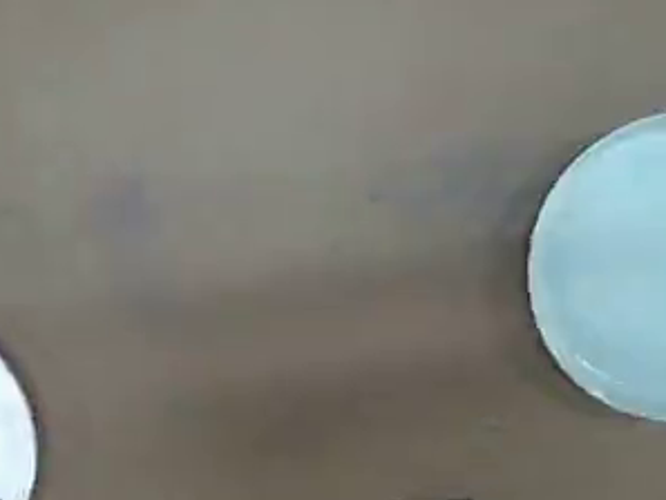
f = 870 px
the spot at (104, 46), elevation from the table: 0.00 metres.
